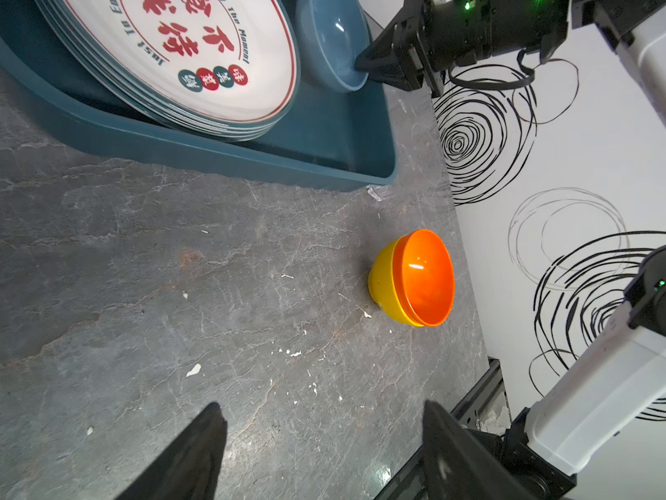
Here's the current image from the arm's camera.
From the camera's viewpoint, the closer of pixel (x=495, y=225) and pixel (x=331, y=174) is pixel (x=331, y=174).
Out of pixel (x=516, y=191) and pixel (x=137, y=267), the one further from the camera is pixel (x=516, y=191).
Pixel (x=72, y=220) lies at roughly 17.8 cm from the camera.
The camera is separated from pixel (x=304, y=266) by 31.1 cm.
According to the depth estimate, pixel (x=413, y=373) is 42.0 cm from the camera.
